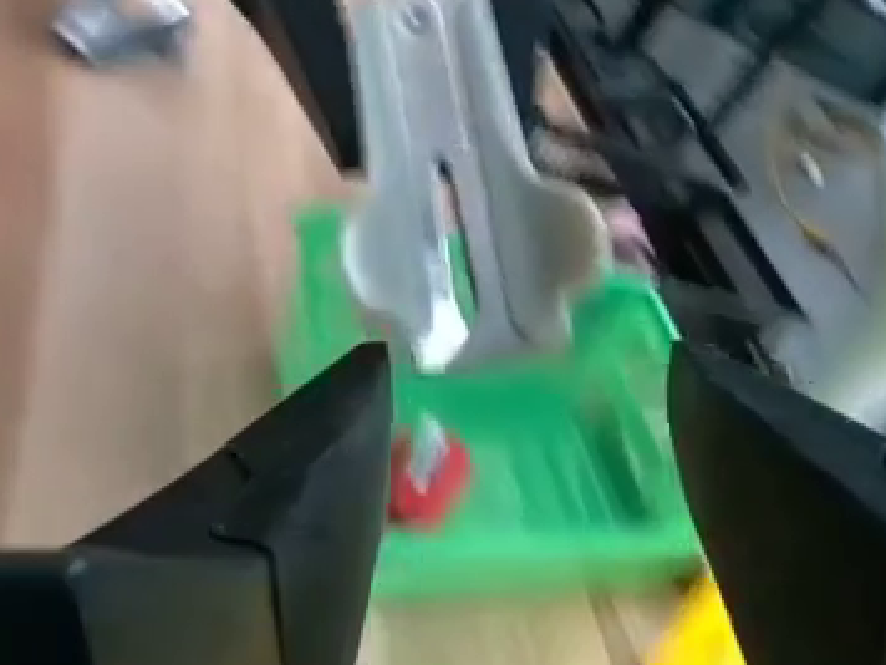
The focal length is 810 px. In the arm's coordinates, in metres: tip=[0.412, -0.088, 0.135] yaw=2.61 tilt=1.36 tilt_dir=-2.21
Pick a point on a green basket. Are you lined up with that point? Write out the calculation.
Green basket: pixel (513, 444)
Going straight down, the gripper lands: below the picture
Error right in the picture ≈ 0.077 m
Error up in the picture ≈ 0.125 m
Picture right, in the arm's axes = (cos(yaw), sin(yaw)) = (cos(2.61), sin(2.61)) = (-0.862, 0.507)
Picture up, in the arm's axes = (-sin(yaw), cos(yaw)) = (-0.507, -0.862)
Move = error right · picture right + error up · picture up = 0.077 · (-0.862, 0.507) + 0.125 · (-0.507, -0.862) = (-0.130, -0.069) m
Target = tip + move = (0.412, -0.088) + (-0.130, -0.069) = (0.282, -0.157) m
Distance to move = √((-0.130)² + (-0.069)²) = 0.147 m
Lined up (within 0.02 m)? 0.147 ≥ 0.02, so no
